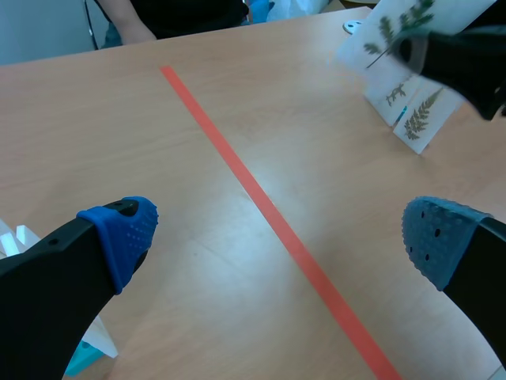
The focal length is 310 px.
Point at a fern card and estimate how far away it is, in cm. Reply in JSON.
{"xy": [432, 104], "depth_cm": 41.6}
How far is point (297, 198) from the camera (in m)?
0.384
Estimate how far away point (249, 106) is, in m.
0.479
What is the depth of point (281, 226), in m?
0.358
